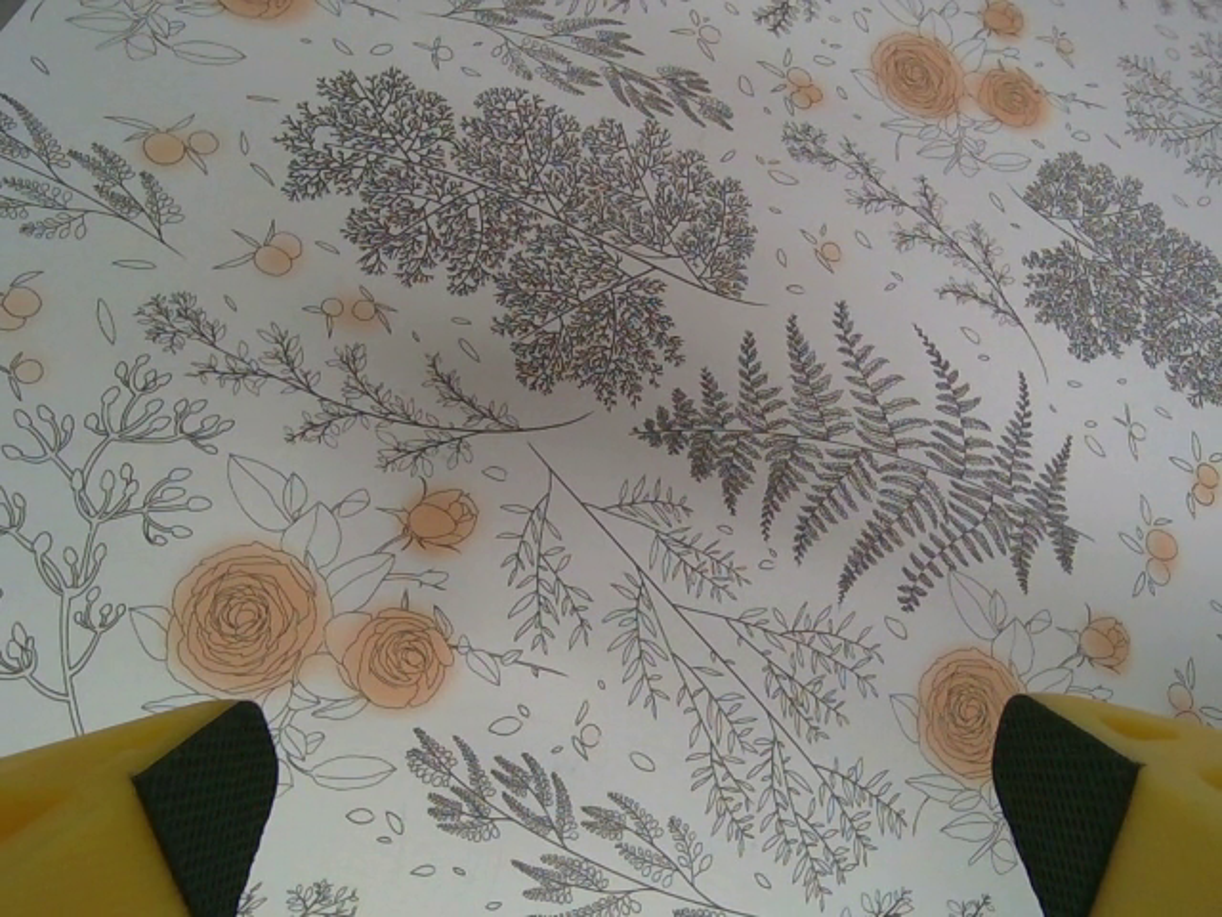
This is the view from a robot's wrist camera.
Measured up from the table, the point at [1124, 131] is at 0 inches.
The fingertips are 5 inches off the table.
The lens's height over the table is 9 inches.
